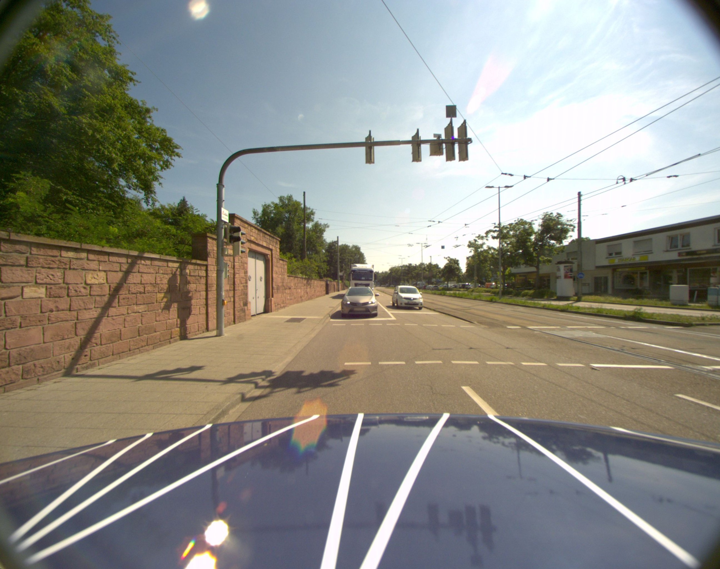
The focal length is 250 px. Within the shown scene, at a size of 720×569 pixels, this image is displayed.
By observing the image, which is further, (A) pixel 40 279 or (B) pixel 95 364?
(B) pixel 95 364

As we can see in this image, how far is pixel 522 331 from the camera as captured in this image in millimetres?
9115

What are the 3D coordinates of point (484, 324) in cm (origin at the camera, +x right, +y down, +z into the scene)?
(509, 155, 1045)

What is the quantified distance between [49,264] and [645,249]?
40304 mm

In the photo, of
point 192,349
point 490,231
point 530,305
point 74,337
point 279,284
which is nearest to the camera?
point 74,337

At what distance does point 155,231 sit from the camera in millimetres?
7216

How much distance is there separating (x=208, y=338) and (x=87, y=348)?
2314mm

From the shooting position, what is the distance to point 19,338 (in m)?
3.47

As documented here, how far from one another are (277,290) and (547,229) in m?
33.3

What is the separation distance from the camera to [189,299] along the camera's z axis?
6819mm

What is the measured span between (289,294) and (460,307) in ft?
38.7

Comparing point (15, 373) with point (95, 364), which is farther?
point (95, 364)

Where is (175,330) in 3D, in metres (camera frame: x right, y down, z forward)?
(-4.63, 1.08, 6.31)

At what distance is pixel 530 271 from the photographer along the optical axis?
43.4 metres

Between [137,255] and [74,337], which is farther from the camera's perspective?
[137,255]

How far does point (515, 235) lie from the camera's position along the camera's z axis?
33.6m

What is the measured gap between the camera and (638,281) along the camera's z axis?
2819cm

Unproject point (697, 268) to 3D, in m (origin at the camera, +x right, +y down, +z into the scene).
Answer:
(30.88, -1.70, 23.25)

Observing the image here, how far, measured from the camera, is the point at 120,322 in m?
4.91

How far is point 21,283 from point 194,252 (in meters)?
3.63

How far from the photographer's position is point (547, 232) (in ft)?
102

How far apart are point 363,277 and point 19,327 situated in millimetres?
25819

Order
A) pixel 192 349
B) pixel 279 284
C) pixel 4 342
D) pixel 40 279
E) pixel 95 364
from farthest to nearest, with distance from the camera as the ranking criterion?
1. pixel 279 284
2. pixel 192 349
3. pixel 95 364
4. pixel 40 279
5. pixel 4 342
